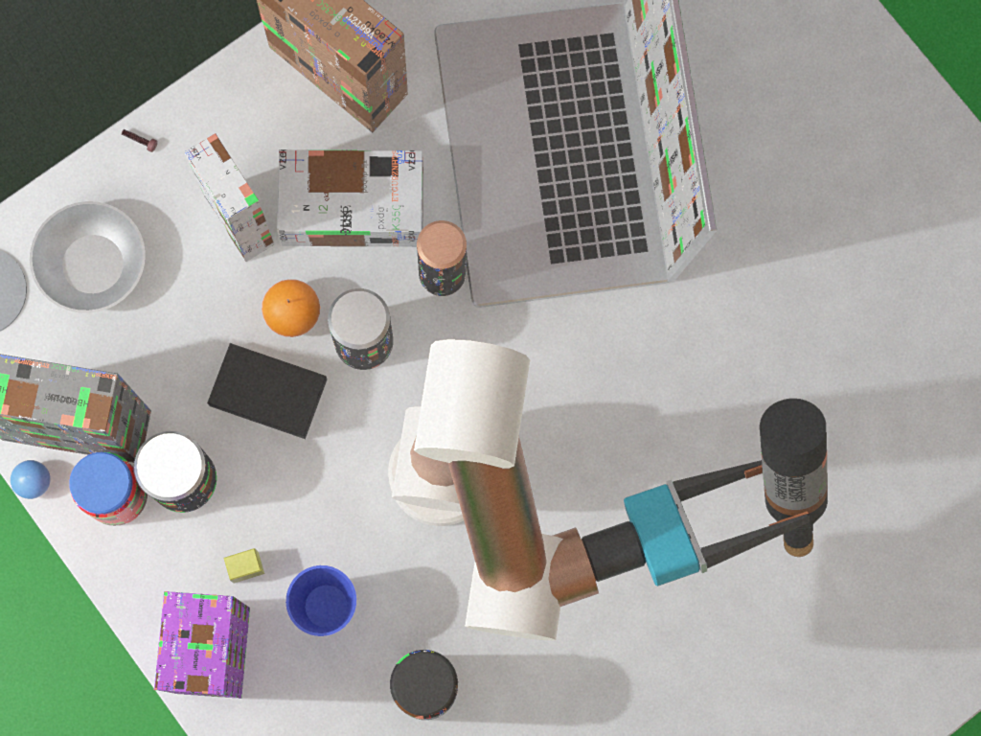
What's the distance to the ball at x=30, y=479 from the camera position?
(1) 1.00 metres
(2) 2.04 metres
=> 2
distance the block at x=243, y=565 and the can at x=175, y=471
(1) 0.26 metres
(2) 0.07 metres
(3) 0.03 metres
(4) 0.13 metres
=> 4
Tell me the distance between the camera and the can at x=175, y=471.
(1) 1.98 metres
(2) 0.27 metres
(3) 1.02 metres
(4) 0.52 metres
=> 1
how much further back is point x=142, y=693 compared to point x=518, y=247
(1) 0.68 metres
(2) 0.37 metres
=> 1
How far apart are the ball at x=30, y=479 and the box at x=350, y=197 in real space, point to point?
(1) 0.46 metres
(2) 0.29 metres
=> 1
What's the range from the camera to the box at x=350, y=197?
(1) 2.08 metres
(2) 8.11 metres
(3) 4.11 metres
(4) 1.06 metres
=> 1
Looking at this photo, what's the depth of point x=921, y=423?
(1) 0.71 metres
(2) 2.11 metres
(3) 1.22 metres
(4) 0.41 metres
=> 2
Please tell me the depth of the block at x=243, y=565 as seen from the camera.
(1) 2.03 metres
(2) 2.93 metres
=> 1
